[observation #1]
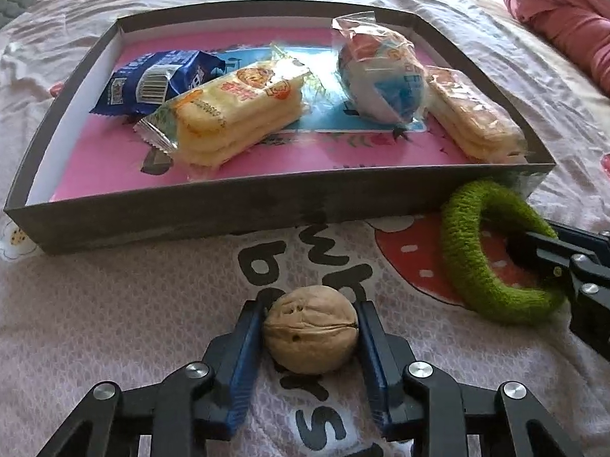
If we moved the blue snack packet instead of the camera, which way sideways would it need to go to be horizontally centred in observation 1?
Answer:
right
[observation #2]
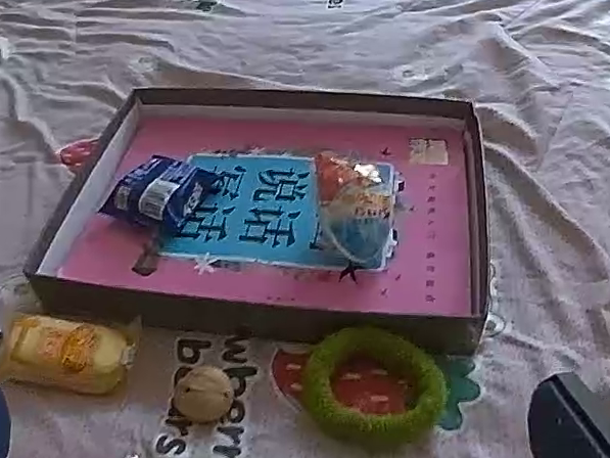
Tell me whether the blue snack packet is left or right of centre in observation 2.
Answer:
left
